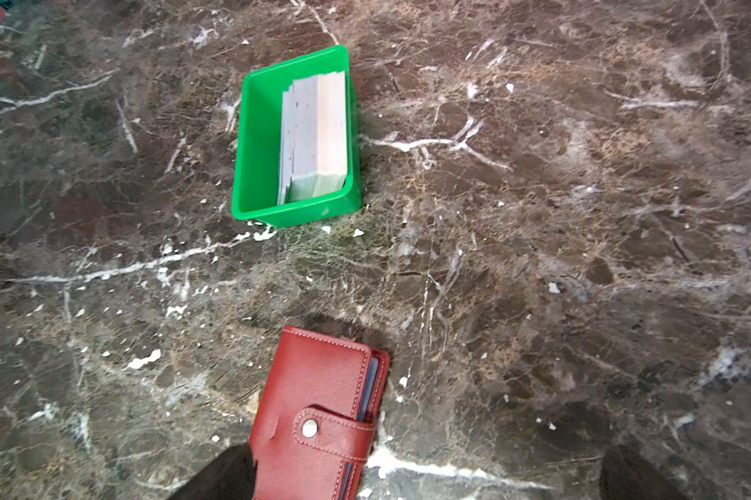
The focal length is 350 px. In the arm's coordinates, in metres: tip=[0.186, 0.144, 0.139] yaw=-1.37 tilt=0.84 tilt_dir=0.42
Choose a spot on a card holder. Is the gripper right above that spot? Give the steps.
Card holder: pixel (319, 406)
Going straight down, the gripper lands at: (471, 428)
Gap right in the image ~ -0.094 m
Gap up in the image ~ 0.012 m
Image right, in the arm's axes = (cos(yaw), sin(yaw)) = (cos(-1.37), sin(-1.37)) = (0.199, -0.980)
Image up, in the arm's axes = (-sin(yaw), cos(yaw)) = (0.980, 0.199)
Move = gap right * image right + gap up * image up = -0.094 * (0.199, -0.980) + 0.012 * (0.980, 0.199) = (-0.007, 0.095) m
Target = tip + move = (0.186, 0.144) + (-0.007, 0.095) = (0.179, 0.239) m
Length of the move = sqrt((-0.007)**2 + 0.095**2) = 0.095 m
Lined up (within 0.02 m)? 0.095 >= 0.02, so no
